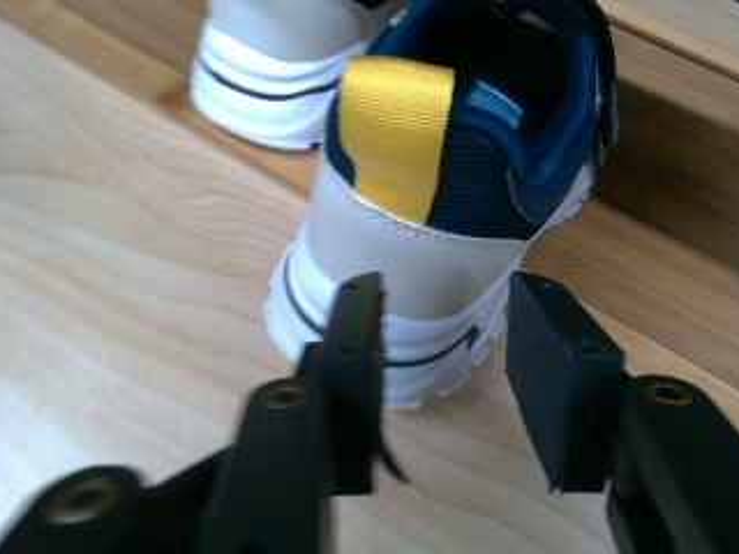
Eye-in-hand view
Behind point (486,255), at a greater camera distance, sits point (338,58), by 8.8 cm.
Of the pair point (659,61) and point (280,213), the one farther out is point (659,61).
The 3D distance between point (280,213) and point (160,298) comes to 6.2 cm.
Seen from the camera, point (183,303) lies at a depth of 21.0 cm.
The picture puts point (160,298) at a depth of 21.1 cm.
